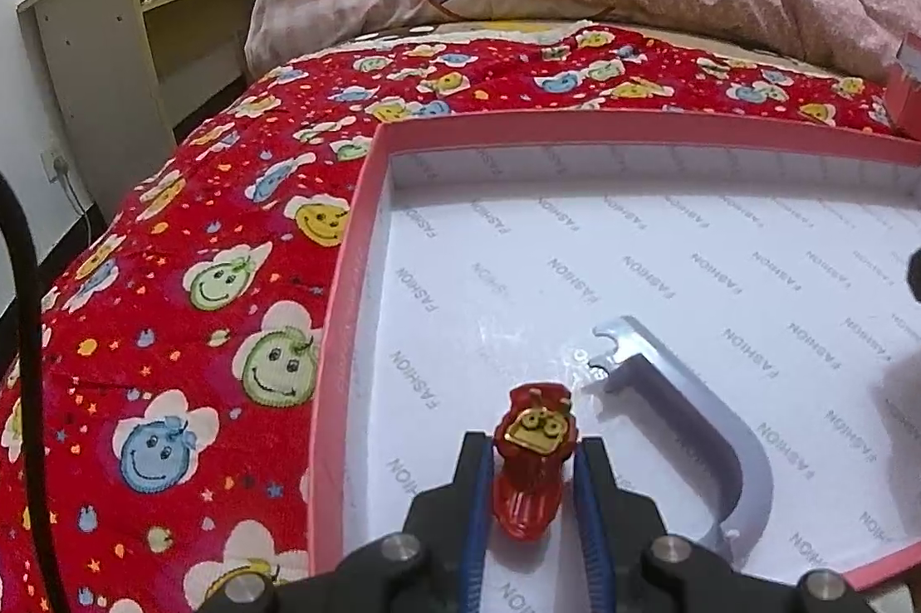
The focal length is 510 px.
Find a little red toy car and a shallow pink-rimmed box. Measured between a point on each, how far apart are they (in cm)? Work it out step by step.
Little red toy car: at (533, 466), depth ≈ 11.5 cm
Shallow pink-rimmed box: at (350, 284), depth ≈ 13.5 cm
Offset across the image ≈ 6.7 cm
Depth offset = 13.5 - 11.5 = 2.0 cm
Straight-line distance = √(offset across the image² + depth offset²) = √(6.7² + 2.0²) = 7.0 cm
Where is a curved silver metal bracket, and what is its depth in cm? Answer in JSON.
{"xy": [703, 417], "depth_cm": 12.2}
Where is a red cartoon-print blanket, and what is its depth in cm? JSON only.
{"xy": [200, 269], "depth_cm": 17.2}
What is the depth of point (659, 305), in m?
0.165
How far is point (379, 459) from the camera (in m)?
0.128
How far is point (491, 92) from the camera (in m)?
0.312
